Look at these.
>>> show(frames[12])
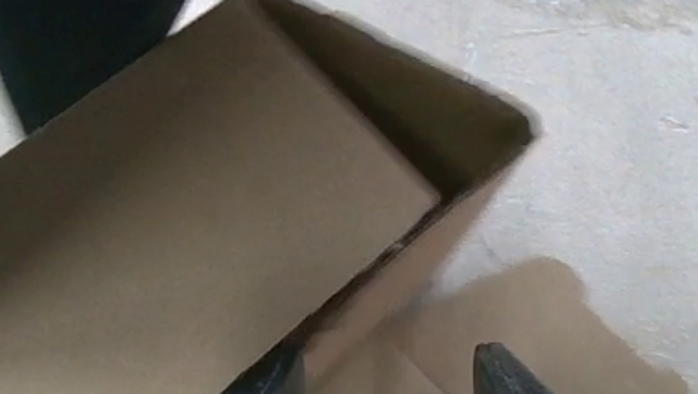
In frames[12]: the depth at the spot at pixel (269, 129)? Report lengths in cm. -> The estimated depth of the spot at pixel (269, 129) from the camera is 13 cm.
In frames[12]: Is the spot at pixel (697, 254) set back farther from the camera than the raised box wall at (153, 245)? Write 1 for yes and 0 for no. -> 1
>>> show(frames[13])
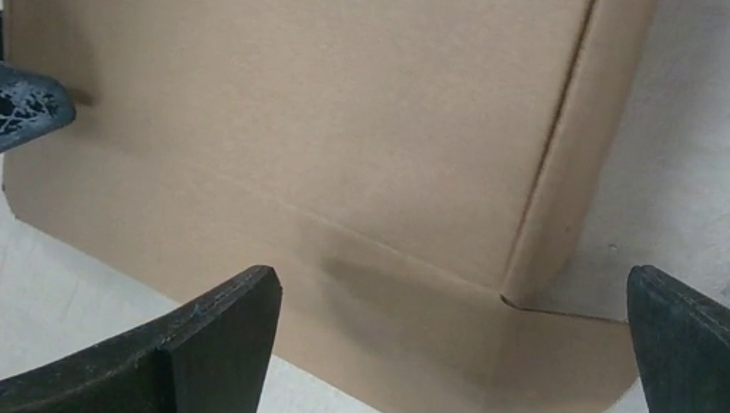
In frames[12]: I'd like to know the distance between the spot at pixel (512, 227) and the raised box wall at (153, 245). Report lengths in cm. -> distance from the spot at pixel (512, 227) to the raised box wall at (153, 245) is roughly 13 cm
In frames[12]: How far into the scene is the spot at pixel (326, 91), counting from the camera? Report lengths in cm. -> The z-distance from the camera to the spot at pixel (326, 91) is 13 cm.
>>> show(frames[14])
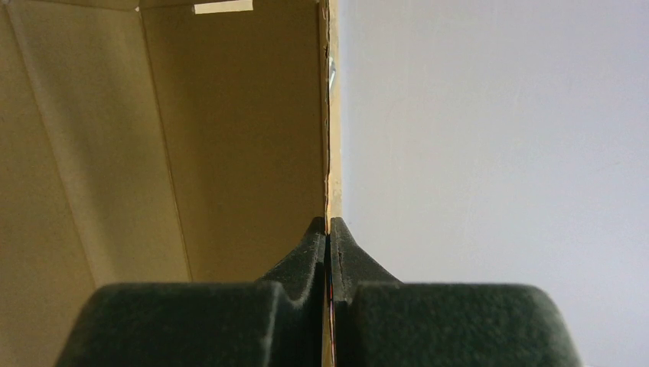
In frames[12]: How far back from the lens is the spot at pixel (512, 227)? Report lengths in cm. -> The scene depth at the spot at pixel (512, 227) is 22 cm.
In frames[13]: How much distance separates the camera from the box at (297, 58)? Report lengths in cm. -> Measured from the camera, the box at (297, 58) is 16 cm away.
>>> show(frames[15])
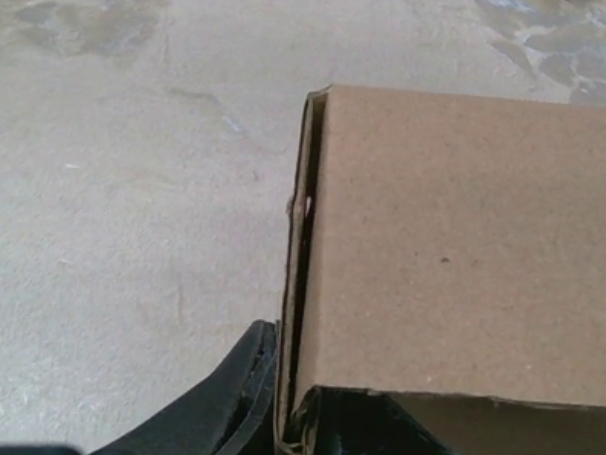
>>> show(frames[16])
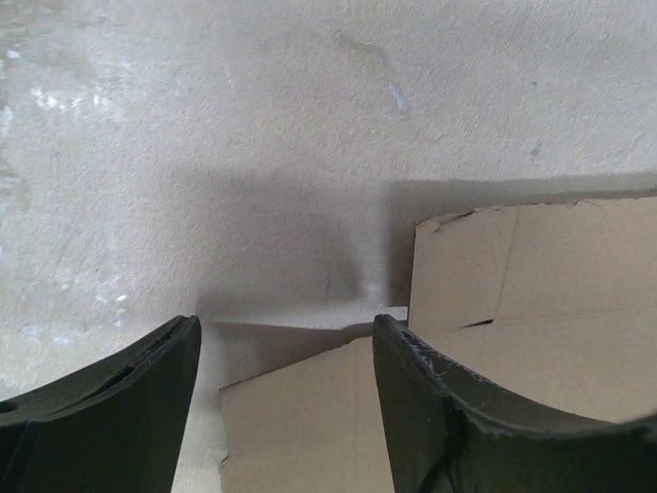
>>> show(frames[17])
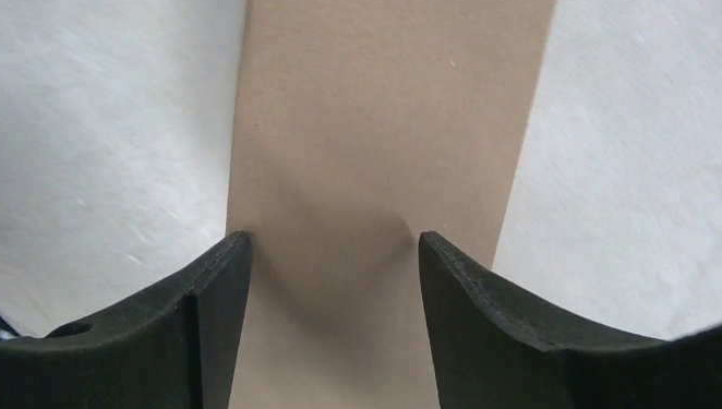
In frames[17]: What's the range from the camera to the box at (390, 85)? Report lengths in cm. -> The box at (390, 85) sits 15 cm from the camera.
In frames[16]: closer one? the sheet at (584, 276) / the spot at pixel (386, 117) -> From the camera's viewpoint, the closer of the sheet at (584, 276) and the spot at pixel (386, 117) is the spot at pixel (386, 117).
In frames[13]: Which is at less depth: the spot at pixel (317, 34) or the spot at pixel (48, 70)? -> Between the spot at pixel (317, 34) and the spot at pixel (48, 70), the one that comes first in depth is the spot at pixel (317, 34).
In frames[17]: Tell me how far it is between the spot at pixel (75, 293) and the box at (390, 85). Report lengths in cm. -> The straight-line distance between the spot at pixel (75, 293) and the box at (390, 85) is 16 cm.
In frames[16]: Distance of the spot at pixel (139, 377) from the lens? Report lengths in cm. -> Looking through the camera, the spot at pixel (139, 377) is about 9 cm away.
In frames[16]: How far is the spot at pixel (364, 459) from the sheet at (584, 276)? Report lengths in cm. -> The vector from the spot at pixel (364, 459) to the sheet at (584, 276) has a length of 11 cm.
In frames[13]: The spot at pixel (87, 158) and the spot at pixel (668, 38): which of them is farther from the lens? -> Between the spot at pixel (668, 38) and the spot at pixel (87, 158), the one that lies farther from the camera is the spot at pixel (87, 158).
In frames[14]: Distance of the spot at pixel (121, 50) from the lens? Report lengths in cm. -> The photo places the spot at pixel (121, 50) at a depth of 16 cm.
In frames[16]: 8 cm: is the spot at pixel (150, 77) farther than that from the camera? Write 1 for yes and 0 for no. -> 1
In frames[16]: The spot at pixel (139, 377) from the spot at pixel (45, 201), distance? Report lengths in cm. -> distance from the spot at pixel (139, 377) to the spot at pixel (45, 201) is roughly 8 cm
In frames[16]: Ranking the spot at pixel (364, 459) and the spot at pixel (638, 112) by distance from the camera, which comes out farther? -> Of the two, the spot at pixel (364, 459) and the spot at pixel (638, 112), the farther is the spot at pixel (364, 459).
